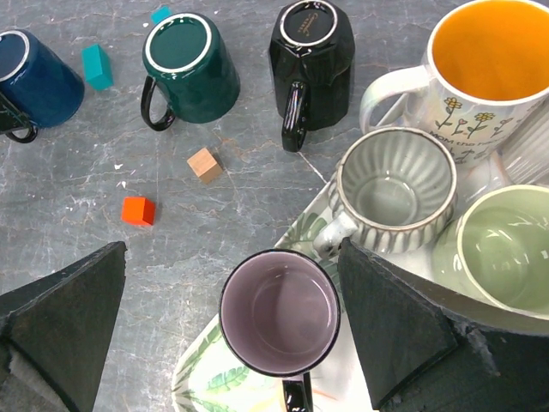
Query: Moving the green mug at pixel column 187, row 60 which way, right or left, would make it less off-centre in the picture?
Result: right
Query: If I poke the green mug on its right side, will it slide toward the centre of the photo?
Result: no
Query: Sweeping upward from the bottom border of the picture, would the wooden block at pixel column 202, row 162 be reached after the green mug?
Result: no
